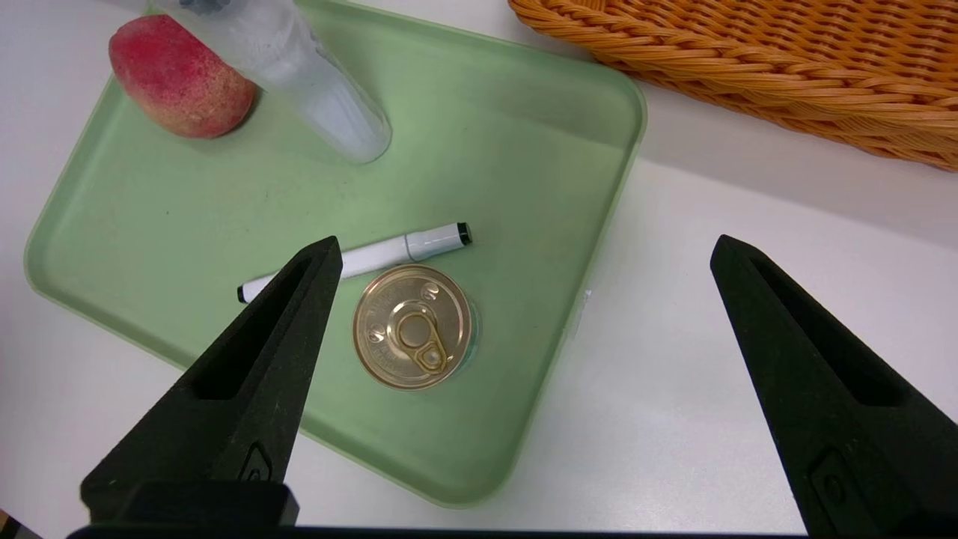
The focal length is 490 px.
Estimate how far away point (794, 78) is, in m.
0.193
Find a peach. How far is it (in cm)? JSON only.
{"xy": [191, 92], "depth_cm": 29.3}
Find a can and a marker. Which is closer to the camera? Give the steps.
Can: pixel (414, 319), depth ≈ 26.0 cm
Marker: pixel (417, 245), depth ≈ 28.6 cm
Compare the depths: 26.0 < 28.6
Closer: can
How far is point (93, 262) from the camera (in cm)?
34.8
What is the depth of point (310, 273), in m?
0.101
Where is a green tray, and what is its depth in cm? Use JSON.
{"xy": [177, 215], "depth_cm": 34.1}
